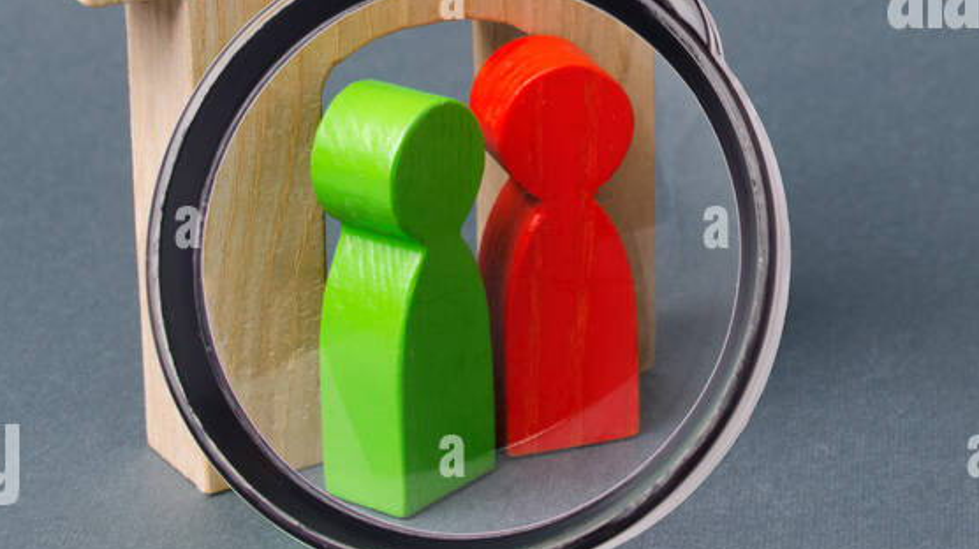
Query: In three-dimensional space, how far apart are the surface at (205, 382) and the red wooden figurine near (555, 250)? Tell me briefly.
Result: Approximately 6.9 cm.
Query: If I'm looking through this camera, how far away is the green wooden figurine near (402, 301)? Answer in a sentence.
Result: I'd estimate 45.9 cm.
Query: Tell me the distance between the camera and the magnifying glass near (469, 256). Tell me briefly.
Result: Around 46.6 cm.
Query: The black lens rim near (203, 173) — depth? Answer in a sentence.
Result: It's about 40.9 cm away.
